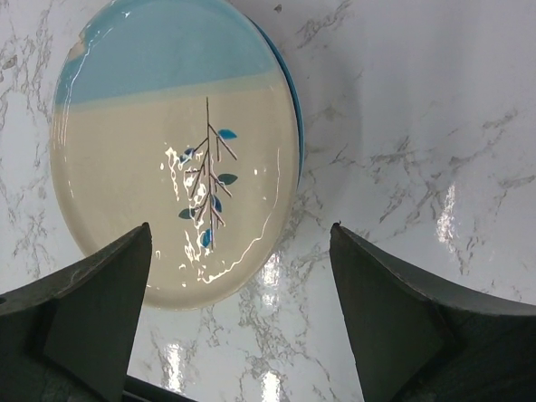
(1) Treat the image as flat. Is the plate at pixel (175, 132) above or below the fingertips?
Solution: above
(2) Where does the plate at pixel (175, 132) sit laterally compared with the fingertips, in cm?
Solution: left by 4.1
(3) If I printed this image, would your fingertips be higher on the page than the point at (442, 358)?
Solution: yes
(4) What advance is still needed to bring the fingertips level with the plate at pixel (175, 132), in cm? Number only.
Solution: 9.0
